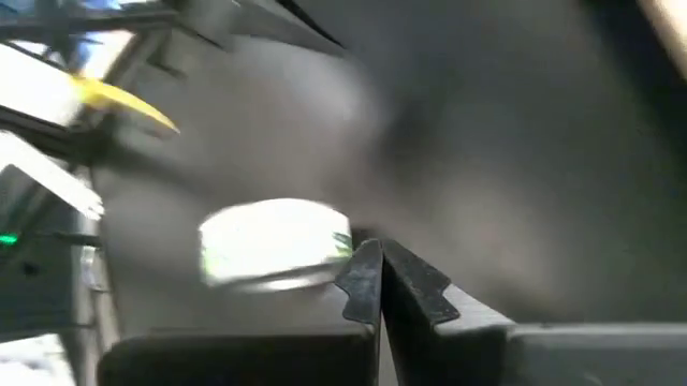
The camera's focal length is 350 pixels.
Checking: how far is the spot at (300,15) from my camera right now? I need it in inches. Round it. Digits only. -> 8
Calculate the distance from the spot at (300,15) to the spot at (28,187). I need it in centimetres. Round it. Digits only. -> 58
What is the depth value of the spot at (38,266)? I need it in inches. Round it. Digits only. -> 60
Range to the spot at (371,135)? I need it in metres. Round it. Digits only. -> 0.25
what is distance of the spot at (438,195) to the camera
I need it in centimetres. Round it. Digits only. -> 21
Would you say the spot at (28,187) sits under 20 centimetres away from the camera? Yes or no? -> no
